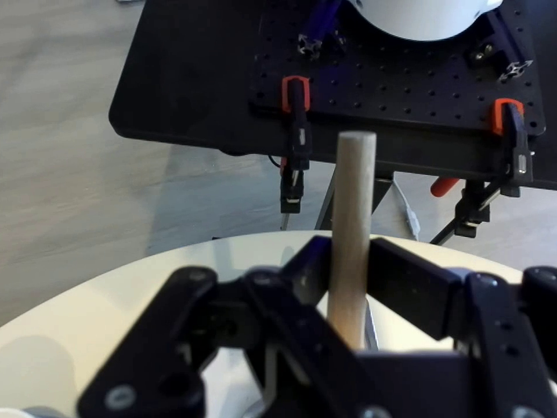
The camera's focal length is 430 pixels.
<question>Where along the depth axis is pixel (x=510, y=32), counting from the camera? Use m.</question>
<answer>Roughly 0.476 metres from the viewpoint.</answer>
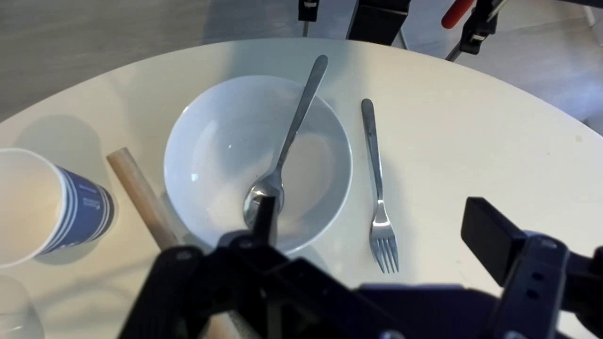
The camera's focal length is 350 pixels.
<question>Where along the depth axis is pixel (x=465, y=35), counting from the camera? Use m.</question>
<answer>Roughly 0.415 metres from the viewpoint.</answer>
